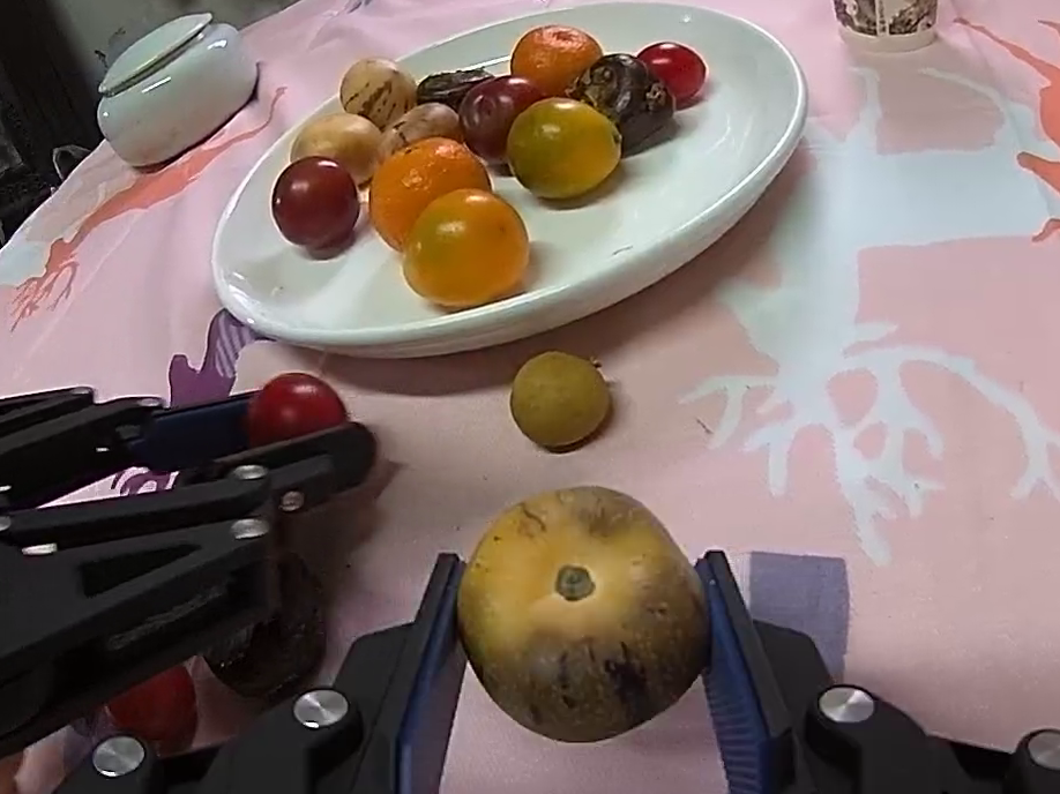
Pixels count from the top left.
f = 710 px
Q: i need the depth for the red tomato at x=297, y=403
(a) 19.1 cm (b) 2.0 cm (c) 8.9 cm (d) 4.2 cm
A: (a)
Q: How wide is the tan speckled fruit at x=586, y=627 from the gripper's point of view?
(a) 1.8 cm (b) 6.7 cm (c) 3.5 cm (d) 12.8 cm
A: (c)
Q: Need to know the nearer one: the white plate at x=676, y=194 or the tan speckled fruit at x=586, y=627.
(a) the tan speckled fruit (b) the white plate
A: (a)
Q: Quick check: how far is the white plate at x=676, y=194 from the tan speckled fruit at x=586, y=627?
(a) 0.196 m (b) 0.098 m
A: (a)
